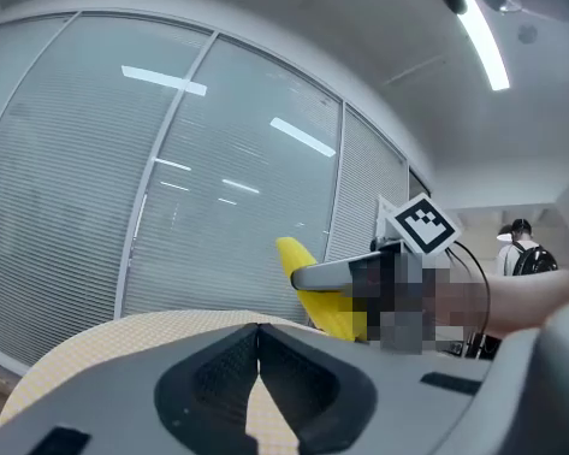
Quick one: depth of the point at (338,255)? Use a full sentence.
The point at (338,255) has a depth from the camera of 1.234 m.
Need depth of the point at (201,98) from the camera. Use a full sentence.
Relative to the camera, the point at (201,98) sits at a depth of 0.784 m.
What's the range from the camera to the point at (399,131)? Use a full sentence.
In camera coordinates, the point at (399,131) has a depth of 1.887 m.
